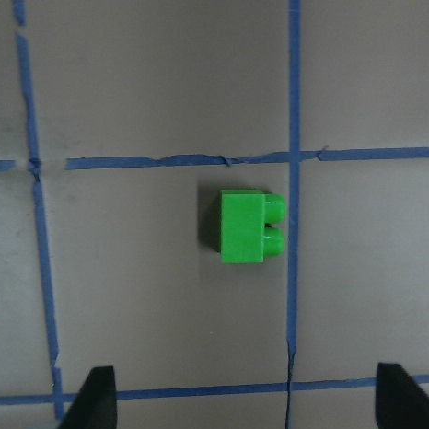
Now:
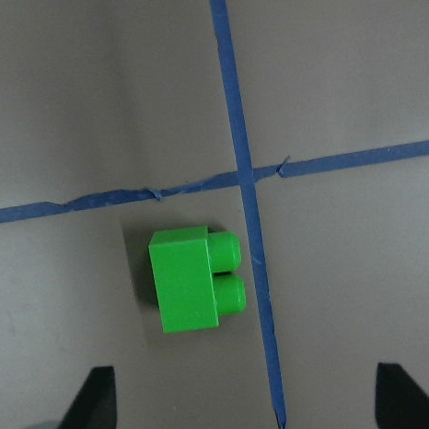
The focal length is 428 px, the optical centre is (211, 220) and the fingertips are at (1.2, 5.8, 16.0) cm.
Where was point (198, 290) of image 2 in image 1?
[252, 233]
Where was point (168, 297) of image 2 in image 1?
[230, 235]
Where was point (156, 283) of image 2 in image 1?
[223, 222]
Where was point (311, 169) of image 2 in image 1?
[342, 157]
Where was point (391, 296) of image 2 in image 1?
[386, 260]
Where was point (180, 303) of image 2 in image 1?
[238, 241]
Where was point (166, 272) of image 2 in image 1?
[231, 215]
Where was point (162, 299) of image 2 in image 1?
[225, 236]
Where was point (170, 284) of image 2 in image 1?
[233, 225]
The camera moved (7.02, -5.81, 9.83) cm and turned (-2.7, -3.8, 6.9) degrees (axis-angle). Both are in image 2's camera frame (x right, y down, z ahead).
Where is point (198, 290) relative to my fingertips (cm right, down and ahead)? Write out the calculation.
In image 1: (252, 233)
Lens distortion: small
Corrected for the turn = (252, 233) rotated by (2.7, 3.8, -6.9) degrees = (281, 206)
Shift in y = 206 - 290 = -84 px
Pixels from centre = 206 - 220 = -14 px
Depth = (focal length * move down - pixels from centre * move ahead) / shift = (428 * (-5.81) - (-14) * 9.83) / (-84) = (-2486.68 - (-137.62)) / (-84) = -2349.06 / (-84) = 28.0 cm
Right of the camera = (x - centre x) * depth / focal length = (198 - 211) * 28.0 / 428 = -0.9 cm
Down from the camera = (y - centre y) * depth / focal length = (290 - 220) * 28.0 / 428 = 4.6 cm
From the fingertips = (right, down, depth) - fingertips = (-0.9, 4.6, 28.0) - (1.2, 5.8, 16.0) = (-2.1, -1.2, 12.0) cm
Between the fingers? no
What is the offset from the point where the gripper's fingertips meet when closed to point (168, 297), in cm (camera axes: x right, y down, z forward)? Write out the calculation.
In image 1: (230, 235)
Lens distortion: small
Corrected for the turn = (230, 235) rotated by (2.7, 3.8, -6.9) degrees = (259, 211)
Shift in x = 259 - 168 = 91 px
Pixels from centre = 259 - 211 = 48 px
Depth = (focal length * move right - pixels from centre * move ahead) / shift = (428 * 7.02 - 48 * 9.83) / 91 = (3004.56 - 471.84) / 91 = 2532.72 / 91 = 27.8 cm
Right of the camera = (x - centre x) * depth / focal length = (168 - 211) * 27.8 / 428 = -2.8 cm
Down from the camera = (y - centre y) * depth / focal length = (297 - 220) * 27.8 / 428 = 5.0 cm
From the fingertips = (right, down, depth) - fingertips = (-2.8, 5.0, 27.8) - (1.2, 5.8, 16.0) = (-4.0, -0.8, 11.8) cm
Between the fingers? no
